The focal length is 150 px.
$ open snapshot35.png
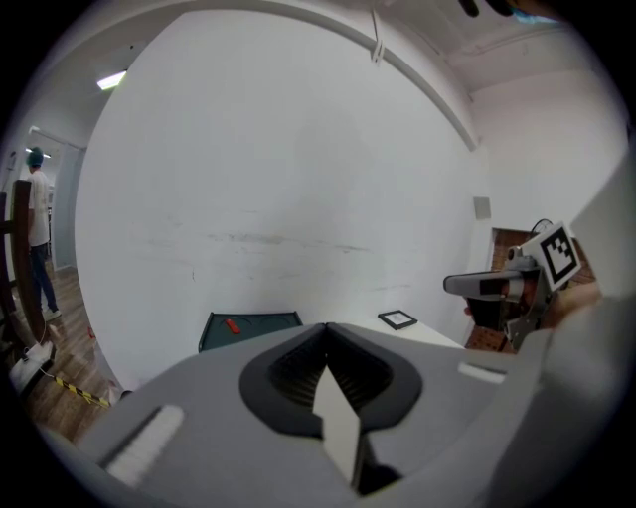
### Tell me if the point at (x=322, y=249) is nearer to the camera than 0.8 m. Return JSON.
{"estimate": true}

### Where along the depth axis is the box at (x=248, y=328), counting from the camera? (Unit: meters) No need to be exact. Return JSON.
{"estimate_m": 0.32}

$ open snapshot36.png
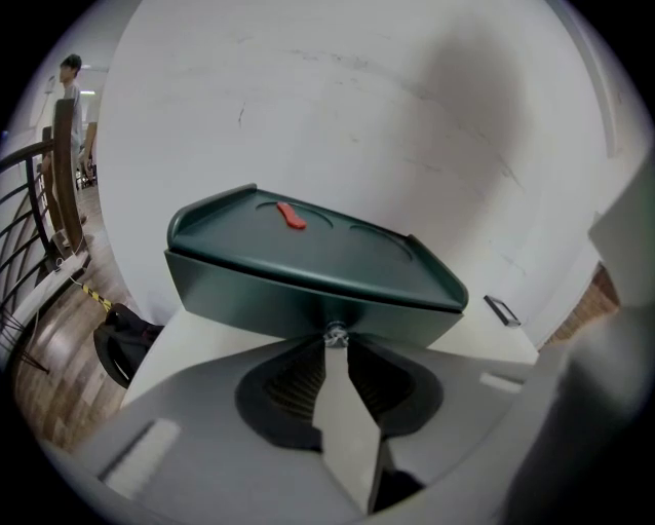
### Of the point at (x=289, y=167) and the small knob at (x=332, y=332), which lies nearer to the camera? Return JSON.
{"estimate": "small knob at (x=332, y=332)"}

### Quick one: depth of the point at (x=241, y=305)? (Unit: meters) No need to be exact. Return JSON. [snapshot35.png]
{"estimate_m": 0.37}

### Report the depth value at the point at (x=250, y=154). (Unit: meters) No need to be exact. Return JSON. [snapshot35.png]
{"estimate_m": 0.32}

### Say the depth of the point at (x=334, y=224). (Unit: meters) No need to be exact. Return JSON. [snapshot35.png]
{"estimate_m": 0.44}

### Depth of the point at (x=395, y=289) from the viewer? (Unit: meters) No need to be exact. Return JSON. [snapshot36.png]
{"estimate_m": 0.11}

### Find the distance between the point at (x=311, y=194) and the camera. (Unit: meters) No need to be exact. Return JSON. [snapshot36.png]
{"estimate_m": 0.20}

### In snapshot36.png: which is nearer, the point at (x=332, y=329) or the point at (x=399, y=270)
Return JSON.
{"estimate": "point at (x=332, y=329)"}

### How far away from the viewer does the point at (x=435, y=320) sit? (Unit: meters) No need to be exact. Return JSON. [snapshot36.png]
{"estimate_m": 0.11}

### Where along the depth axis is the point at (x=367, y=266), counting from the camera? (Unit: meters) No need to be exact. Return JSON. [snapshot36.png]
{"estimate_m": 0.12}

